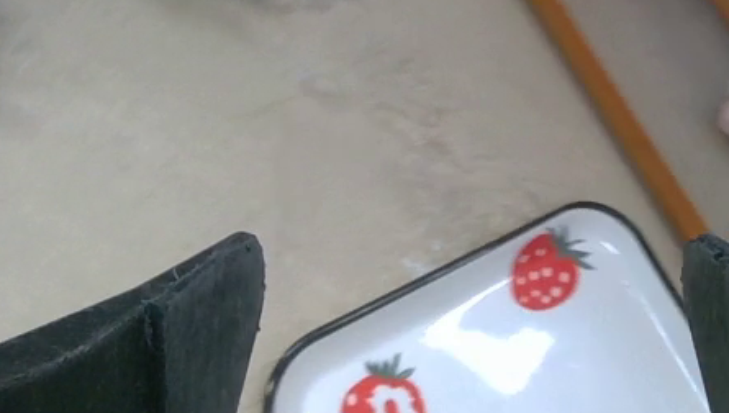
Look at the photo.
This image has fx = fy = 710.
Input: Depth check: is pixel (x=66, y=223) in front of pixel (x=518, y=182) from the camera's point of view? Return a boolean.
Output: True
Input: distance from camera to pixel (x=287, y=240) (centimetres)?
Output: Roughly 42.0cm from the viewpoint.
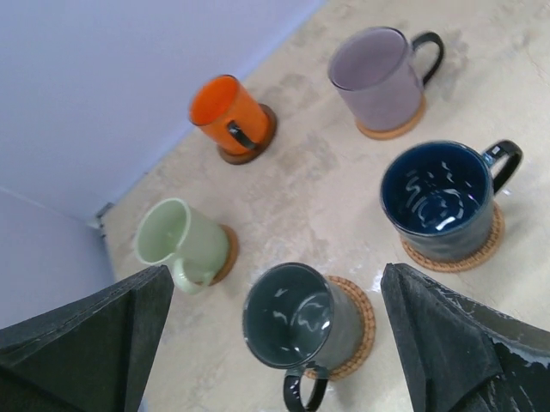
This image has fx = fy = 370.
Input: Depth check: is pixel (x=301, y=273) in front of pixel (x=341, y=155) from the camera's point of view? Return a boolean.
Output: True
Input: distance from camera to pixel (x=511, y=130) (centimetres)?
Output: Roughly 37.3cm from the viewpoint.
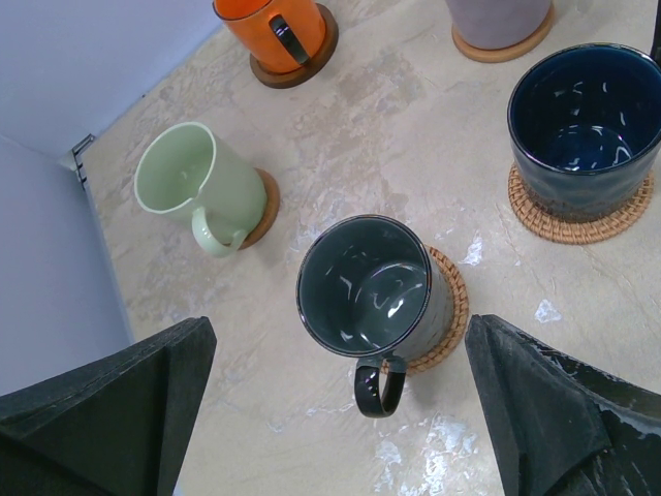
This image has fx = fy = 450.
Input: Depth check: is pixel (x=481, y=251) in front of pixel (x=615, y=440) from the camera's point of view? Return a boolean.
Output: False
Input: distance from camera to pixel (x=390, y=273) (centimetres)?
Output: Roughly 35.0cm from the viewpoint.
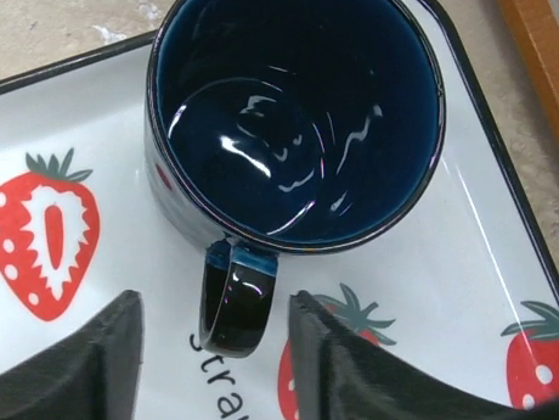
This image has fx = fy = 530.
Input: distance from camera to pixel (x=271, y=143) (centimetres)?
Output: Roughly 22.4cm from the viewpoint.
